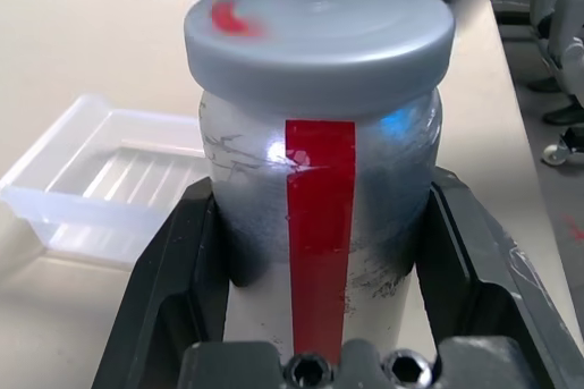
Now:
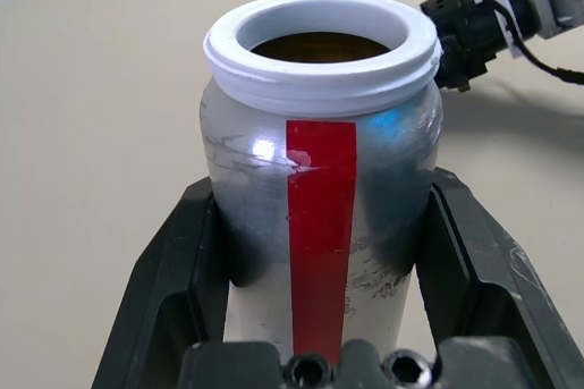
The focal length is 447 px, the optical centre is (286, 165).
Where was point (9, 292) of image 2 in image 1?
out of view
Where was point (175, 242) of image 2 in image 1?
on the gripper
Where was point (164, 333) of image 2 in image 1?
on the gripper
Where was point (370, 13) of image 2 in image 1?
moved
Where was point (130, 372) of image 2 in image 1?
on the gripper
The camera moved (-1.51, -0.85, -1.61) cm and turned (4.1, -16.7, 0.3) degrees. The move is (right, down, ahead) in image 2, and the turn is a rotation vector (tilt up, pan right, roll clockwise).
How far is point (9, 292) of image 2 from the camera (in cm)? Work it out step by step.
Match in image 1: out of view, so can't triangulate
Depth ≈ 27.2 cm
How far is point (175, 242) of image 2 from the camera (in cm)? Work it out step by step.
Match in image 1: it moves with the camera, so can't triangulate
Depth ≈ 9.1 cm
